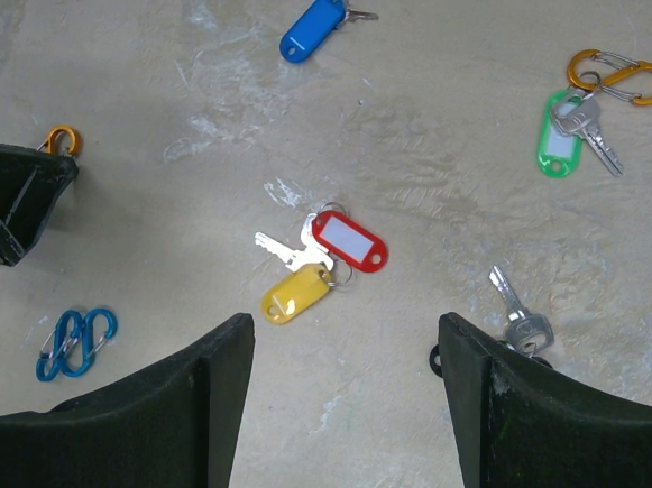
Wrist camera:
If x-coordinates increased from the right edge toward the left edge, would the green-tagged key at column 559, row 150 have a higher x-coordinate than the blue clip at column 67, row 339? No.
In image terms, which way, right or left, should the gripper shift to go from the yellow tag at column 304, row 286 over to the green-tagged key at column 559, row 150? Right.
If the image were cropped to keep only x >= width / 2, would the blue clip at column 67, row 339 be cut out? Yes.
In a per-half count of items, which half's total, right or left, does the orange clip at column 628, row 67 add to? Right.
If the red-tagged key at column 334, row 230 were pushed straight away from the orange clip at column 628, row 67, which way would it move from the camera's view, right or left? Left.
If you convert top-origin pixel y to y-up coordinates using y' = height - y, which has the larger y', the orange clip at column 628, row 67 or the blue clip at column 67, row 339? The orange clip.
